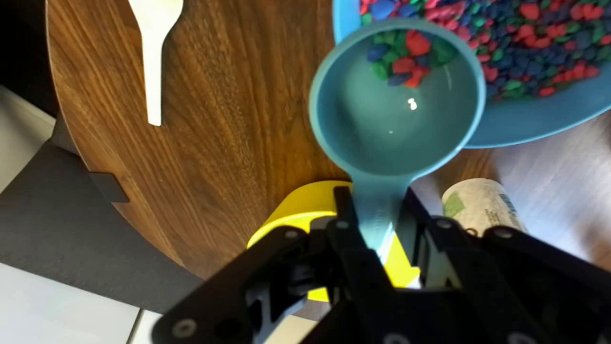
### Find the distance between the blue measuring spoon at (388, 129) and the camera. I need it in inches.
6.1

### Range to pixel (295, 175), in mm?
362

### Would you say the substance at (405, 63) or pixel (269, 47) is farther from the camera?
pixel (269, 47)

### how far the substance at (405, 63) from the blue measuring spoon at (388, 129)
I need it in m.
0.029

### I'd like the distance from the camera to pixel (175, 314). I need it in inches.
3.3

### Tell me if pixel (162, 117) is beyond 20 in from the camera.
No.

